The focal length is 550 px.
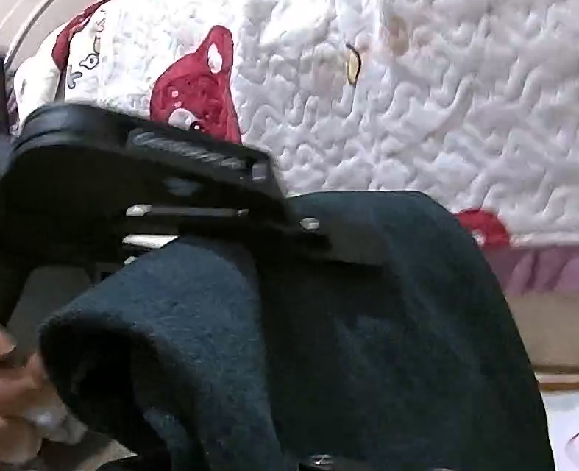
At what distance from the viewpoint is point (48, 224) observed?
6.24 inches

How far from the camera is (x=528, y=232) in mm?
462

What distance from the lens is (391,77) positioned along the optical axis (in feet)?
1.623

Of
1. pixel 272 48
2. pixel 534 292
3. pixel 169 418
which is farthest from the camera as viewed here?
pixel 272 48

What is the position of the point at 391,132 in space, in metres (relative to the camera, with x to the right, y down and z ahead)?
(0.097, -0.098, 0.511)

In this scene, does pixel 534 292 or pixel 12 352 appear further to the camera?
pixel 534 292

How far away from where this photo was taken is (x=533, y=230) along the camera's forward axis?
1.507 feet

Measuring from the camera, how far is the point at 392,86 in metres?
0.497

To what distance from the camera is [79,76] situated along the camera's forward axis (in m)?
0.830

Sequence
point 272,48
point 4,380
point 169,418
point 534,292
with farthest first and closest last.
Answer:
point 272,48, point 534,292, point 4,380, point 169,418

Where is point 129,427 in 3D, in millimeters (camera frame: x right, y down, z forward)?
(-35, 42, 111)

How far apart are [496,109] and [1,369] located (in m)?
0.429

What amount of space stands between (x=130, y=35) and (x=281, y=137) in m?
0.321

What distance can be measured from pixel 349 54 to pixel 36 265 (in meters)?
0.417

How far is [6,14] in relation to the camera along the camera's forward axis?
106.8cm

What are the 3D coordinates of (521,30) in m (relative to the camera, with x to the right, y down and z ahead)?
(0.195, -0.175, 0.411)

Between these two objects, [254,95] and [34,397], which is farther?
[254,95]

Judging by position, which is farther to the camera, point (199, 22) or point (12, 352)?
point (199, 22)

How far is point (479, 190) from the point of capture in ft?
1.573

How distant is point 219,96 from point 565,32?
392 mm

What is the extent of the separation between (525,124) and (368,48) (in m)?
0.162

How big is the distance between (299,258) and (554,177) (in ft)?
1.146

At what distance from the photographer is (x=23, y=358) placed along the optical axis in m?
0.157
